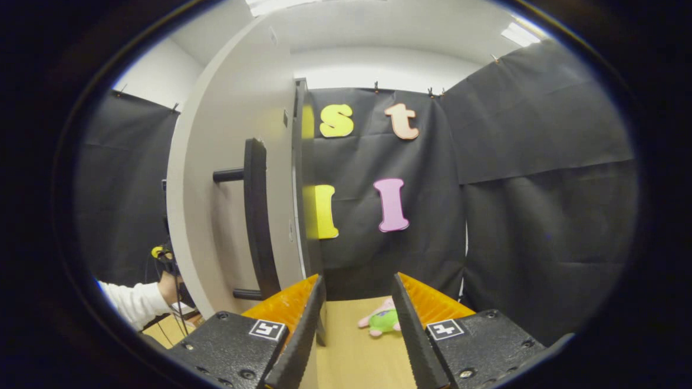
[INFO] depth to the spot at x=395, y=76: 45 in
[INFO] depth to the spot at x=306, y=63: 46 in
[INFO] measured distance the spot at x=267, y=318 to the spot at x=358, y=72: 61 in
